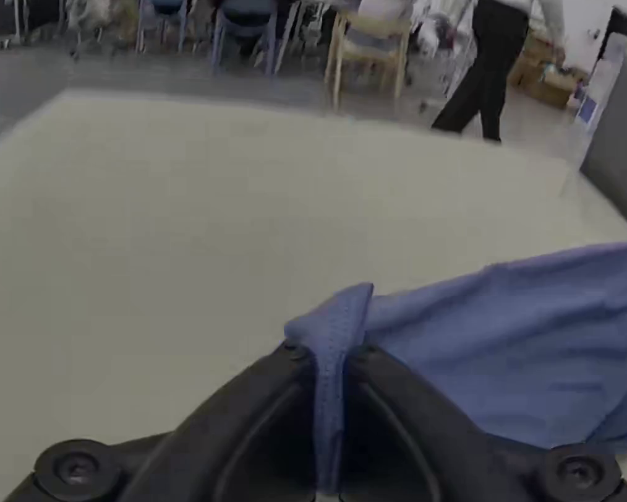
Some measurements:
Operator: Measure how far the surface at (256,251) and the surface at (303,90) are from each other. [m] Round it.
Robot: 2.45 m
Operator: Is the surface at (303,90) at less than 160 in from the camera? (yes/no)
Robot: yes
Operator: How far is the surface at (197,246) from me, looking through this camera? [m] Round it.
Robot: 0.60 m
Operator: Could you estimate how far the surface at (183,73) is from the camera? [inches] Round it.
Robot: 104 in
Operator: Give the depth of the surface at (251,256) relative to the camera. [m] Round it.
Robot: 0.61 m
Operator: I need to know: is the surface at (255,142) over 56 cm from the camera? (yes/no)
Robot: yes
